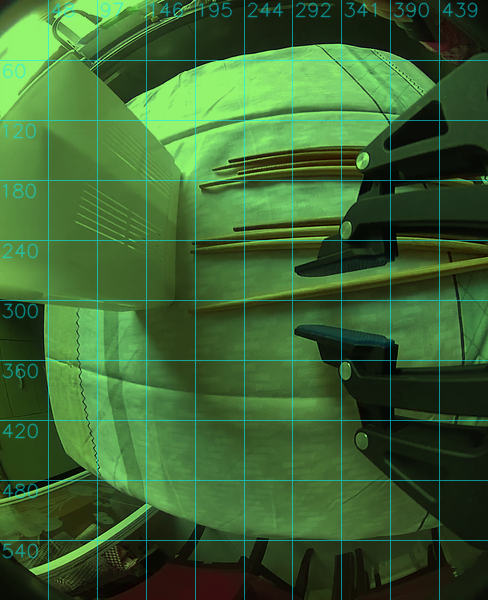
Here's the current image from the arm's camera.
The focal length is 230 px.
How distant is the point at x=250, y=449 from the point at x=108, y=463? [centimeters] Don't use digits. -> eighteen centimetres
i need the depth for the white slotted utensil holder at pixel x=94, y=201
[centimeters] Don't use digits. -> nine centimetres
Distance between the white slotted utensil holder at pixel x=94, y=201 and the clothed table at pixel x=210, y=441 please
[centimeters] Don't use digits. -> seventeen centimetres
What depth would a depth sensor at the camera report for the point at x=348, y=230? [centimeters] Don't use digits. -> eight centimetres
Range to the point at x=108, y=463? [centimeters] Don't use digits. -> seventeen centimetres
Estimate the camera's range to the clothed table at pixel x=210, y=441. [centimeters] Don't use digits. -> fifteen centimetres
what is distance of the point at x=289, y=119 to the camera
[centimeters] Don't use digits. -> sixteen centimetres
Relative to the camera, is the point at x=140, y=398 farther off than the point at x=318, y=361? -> yes
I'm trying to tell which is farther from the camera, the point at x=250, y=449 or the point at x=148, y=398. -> the point at x=148, y=398
